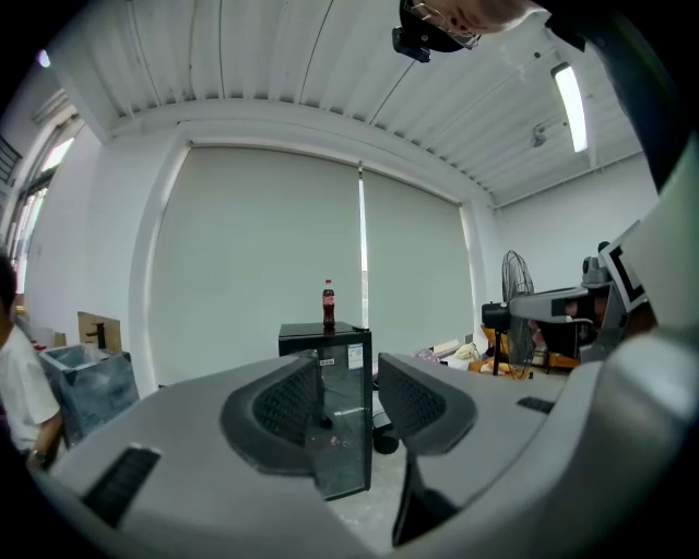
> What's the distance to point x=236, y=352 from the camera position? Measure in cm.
94.0 cm
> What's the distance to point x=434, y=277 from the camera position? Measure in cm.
174.7 cm
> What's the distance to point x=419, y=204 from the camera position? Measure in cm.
184.7 cm
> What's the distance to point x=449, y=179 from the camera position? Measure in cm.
190.0 cm
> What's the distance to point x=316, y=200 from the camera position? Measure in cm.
132.5 cm
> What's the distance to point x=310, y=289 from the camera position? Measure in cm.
120.8 cm
